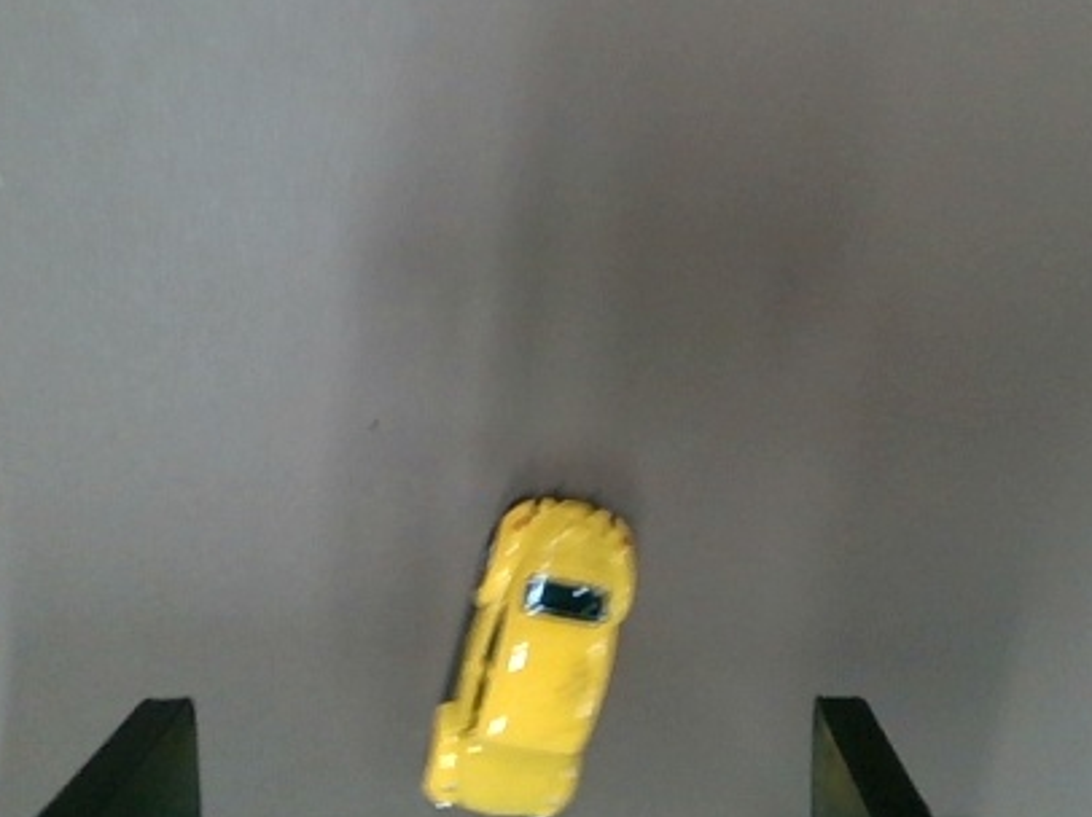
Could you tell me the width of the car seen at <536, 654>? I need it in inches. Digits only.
1.8
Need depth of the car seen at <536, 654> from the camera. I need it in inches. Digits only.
12.1
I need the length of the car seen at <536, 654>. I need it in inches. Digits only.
4.1
